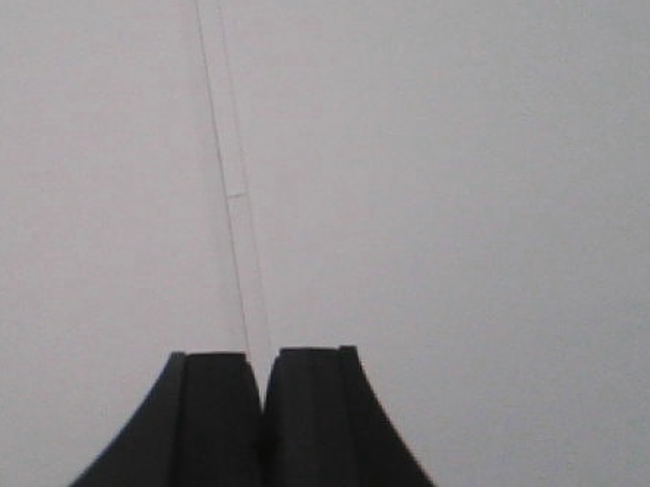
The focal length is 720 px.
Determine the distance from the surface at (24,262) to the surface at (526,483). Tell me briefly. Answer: The straight-line distance between the surface at (24,262) and the surface at (526,483) is 62.3 cm.
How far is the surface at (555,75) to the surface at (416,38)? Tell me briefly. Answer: Measured in 3D, the distance from the surface at (555,75) to the surface at (416,38) is 17.6 cm.
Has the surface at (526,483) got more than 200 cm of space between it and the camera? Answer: no
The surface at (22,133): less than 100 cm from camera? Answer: yes
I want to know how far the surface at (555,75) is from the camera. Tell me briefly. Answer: Measured from the camera, the surface at (555,75) is 89.9 cm away.
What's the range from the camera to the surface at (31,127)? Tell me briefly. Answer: The depth of the surface at (31,127) is 78.3 cm.
